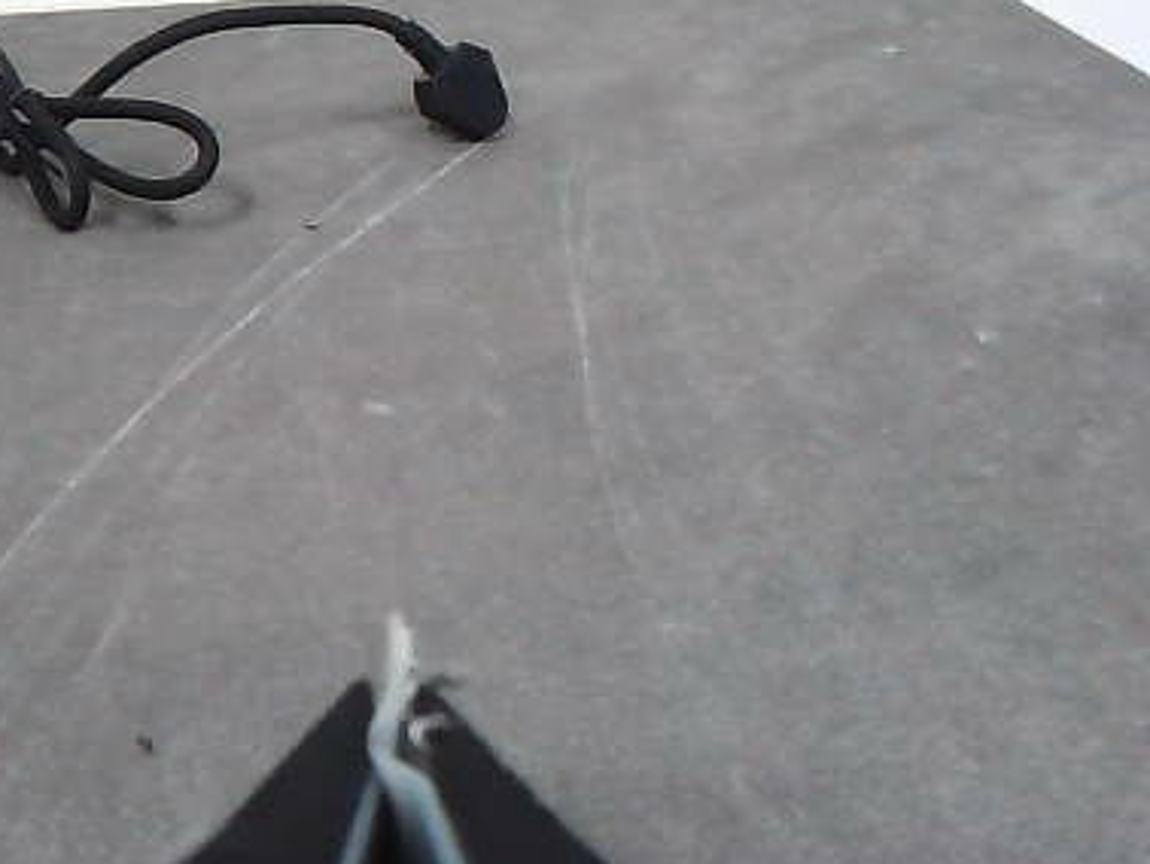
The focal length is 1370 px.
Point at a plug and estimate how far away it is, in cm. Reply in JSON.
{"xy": [463, 95], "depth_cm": 54.9}
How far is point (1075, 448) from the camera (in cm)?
36.7
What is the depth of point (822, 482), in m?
0.356
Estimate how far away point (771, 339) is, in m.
0.419
